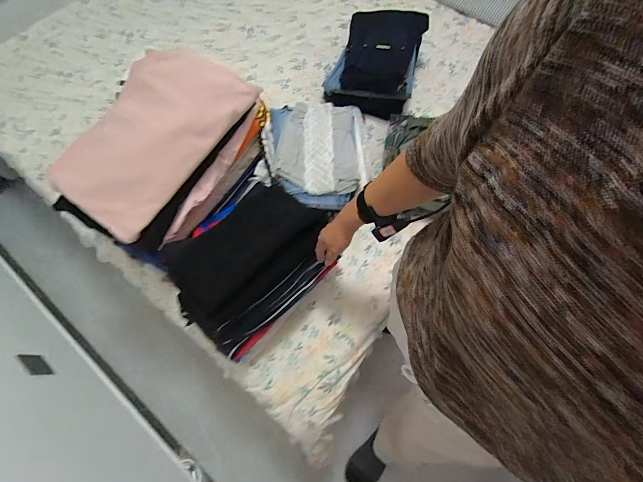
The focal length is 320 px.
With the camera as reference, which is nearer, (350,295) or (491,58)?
(491,58)

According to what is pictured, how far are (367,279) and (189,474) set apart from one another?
39.60 inches

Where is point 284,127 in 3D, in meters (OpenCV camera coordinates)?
(-0.111, -0.344, 0.969)

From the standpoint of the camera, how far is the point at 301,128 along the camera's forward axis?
960mm

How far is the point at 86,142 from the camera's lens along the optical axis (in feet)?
2.367

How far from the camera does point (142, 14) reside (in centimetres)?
131.2

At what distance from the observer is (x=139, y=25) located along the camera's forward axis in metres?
1.290

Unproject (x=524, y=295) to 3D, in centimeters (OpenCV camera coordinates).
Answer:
(13.0, 3.5, 20.5)

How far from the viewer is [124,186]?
710 millimetres

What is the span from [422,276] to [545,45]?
0.257m

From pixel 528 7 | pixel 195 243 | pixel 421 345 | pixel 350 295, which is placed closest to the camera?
pixel 528 7

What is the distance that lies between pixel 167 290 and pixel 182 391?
2.253ft

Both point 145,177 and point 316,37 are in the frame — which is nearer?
point 145,177

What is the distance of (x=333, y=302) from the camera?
877 mm

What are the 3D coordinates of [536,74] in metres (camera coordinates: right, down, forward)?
(0.121, -0.093, 0.180)

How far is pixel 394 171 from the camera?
0.510m

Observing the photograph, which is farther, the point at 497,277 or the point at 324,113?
the point at 324,113

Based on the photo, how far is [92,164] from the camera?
705mm

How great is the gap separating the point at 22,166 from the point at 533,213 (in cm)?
150.7

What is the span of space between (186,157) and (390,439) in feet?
3.547

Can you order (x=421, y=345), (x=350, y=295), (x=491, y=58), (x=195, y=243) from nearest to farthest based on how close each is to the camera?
1. (x=491, y=58)
2. (x=421, y=345)
3. (x=195, y=243)
4. (x=350, y=295)

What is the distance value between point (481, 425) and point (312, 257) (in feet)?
1.578

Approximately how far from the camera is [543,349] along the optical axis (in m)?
0.204
